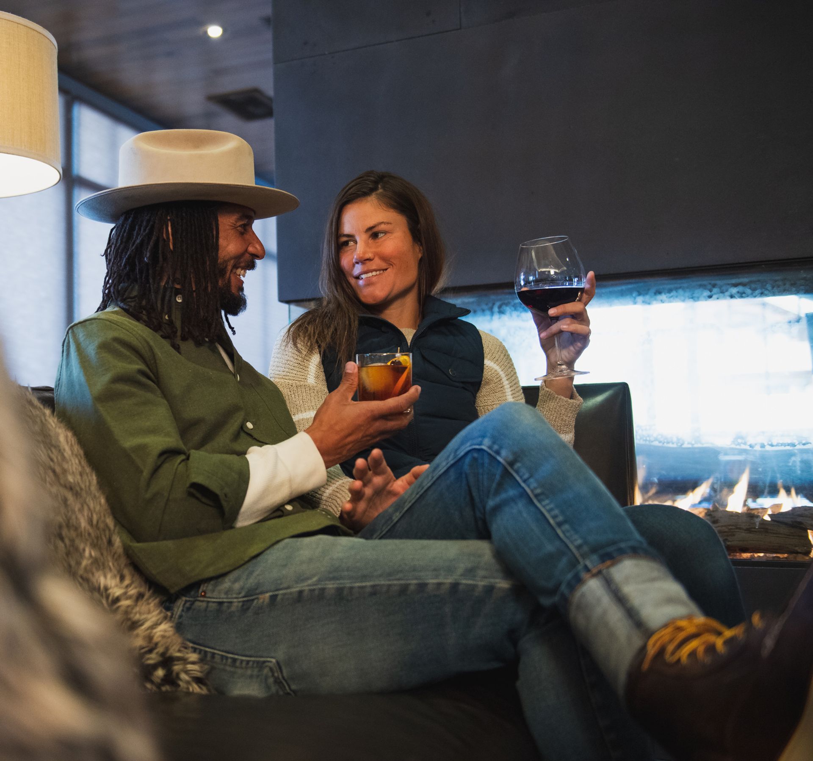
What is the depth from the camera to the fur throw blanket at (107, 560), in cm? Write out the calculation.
Edge pixels: (17, 387), (192, 692)
True size parallel to the image plane ≈ 45.3 cm
Apparent size = √((192 − 17)² + (692 − 387)²) = 352 px
Focal length ≈ 800 px
Distance from the camera = focal length × true size / apparent size = 800 × 45.3 / 352 = 103.0 cm
